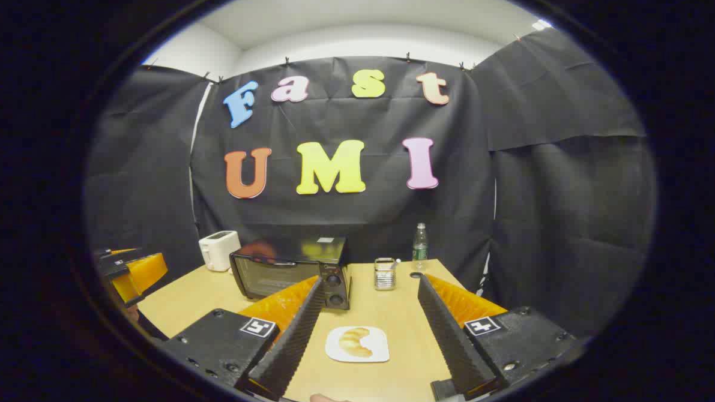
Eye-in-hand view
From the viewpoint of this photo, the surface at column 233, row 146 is 98.2 centimeters away.
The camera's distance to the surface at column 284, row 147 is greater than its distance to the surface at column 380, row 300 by 45.6 centimeters.
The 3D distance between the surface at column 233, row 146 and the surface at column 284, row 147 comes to 38.1 centimeters.
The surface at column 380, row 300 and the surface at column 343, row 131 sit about 94.0 centimeters from each other.
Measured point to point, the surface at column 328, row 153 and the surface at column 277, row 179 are 32.0 centimeters apart.
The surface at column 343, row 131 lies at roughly 100.4 centimeters from the camera.
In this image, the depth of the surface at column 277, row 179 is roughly 99.0 centimeters.
